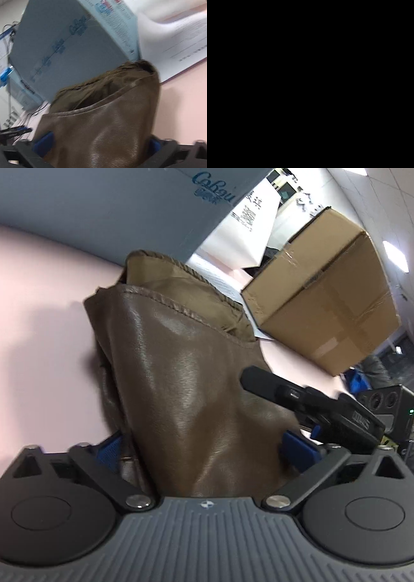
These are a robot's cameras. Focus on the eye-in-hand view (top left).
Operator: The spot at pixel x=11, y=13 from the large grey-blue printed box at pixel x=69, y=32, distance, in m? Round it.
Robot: 3.38
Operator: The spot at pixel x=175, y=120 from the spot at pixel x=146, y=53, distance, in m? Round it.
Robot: 0.19
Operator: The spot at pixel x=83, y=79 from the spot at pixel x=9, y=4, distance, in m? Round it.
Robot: 3.57
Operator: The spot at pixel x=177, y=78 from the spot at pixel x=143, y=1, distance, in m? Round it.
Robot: 0.30
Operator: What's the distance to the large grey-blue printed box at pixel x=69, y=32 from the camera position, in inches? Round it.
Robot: 10
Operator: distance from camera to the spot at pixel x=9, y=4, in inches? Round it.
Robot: 98
